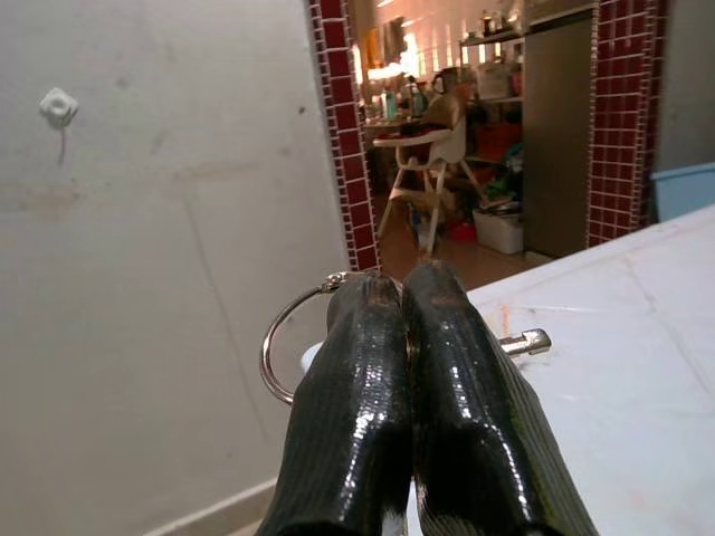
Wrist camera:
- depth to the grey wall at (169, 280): 0.880 m
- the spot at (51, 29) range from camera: 0.770 m
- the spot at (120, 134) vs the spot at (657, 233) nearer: The spot at (657, 233)
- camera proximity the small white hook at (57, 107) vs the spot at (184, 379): The small white hook at (57, 107)
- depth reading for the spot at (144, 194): 0.839 m
